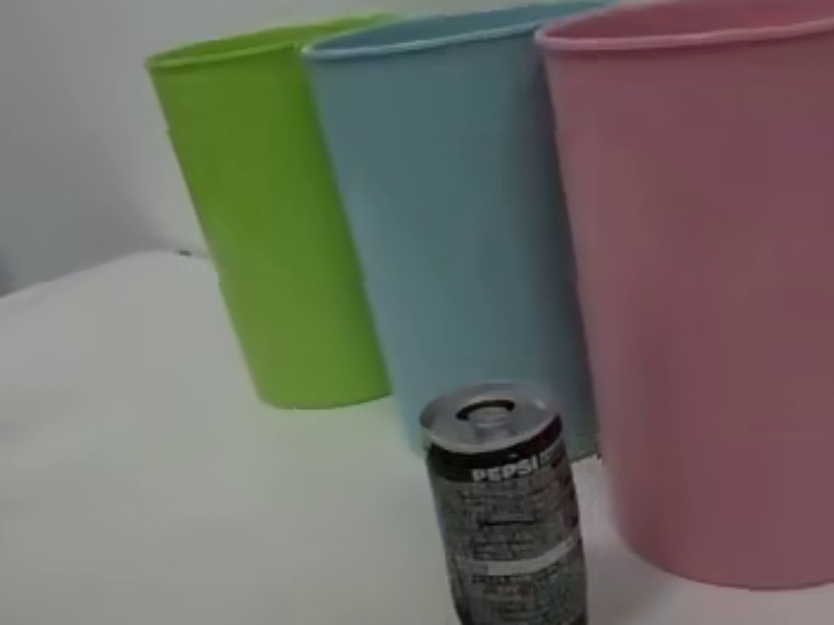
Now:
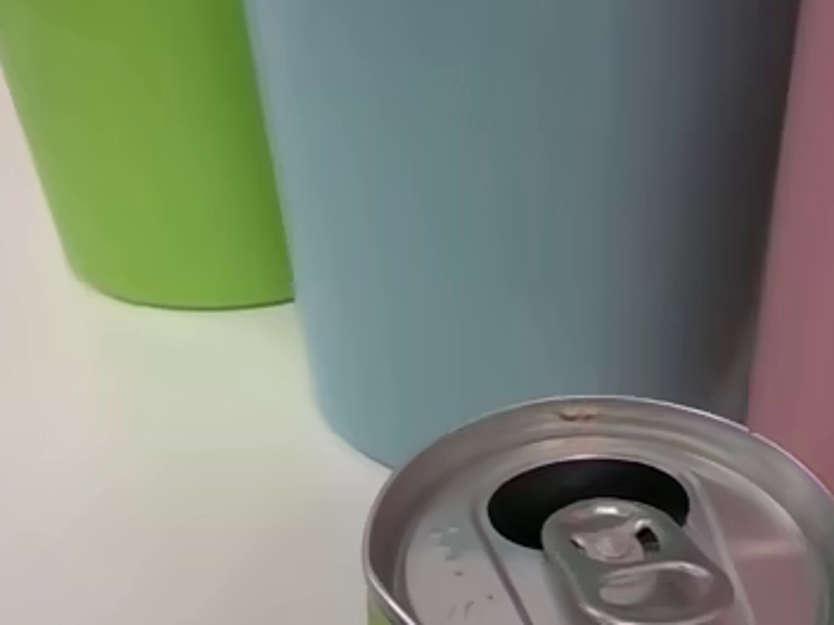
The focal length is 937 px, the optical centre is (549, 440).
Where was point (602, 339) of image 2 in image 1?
[537, 385]
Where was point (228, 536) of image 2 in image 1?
[365, 505]
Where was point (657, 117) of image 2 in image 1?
[541, 281]
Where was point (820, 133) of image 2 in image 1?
[579, 286]
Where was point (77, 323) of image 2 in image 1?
[266, 421]
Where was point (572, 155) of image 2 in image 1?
[505, 302]
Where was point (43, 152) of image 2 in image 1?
[244, 330]
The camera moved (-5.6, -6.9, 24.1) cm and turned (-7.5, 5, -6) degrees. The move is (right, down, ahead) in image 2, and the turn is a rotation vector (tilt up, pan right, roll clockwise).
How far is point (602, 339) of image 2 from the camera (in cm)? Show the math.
Match in image 1: (537, 385)
Lens distortion: small
Without the rotation = (537, 385) rotated by (7.5, -5, 6) degrees = (467, 255)
Shift in x = 467 - 602 = -135 px
Pixels from centre = 467 - 549 = -82 px
Depth = (focal length * move right - pixels from centre * move ahead) / shift = (937 * (-5.6) - (-82) * 24.1) / (-135) = (-5247.2 - (-1976.2)) / (-135) = -3271 / (-135) = 24.2 cm
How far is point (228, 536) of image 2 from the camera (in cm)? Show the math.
Match in image 1: (365, 505)
Lens distortion: small
Without the rotation = (365, 505) rotated by (7.5, -5, 6) degrees = (279, 358)
Shift in y = 358 - 536 = -178 px
Pixels from centre = 358 - 440 = -82 px
Depth = (focal length * move down - pixels from centre * move ahead) / shift = (937 * (-6.9) - (-82) * 24.1) / (-178) = (-6465.3 - (-1976.2)) / (-178) = -4489.1 / (-178) = 25.2 cm
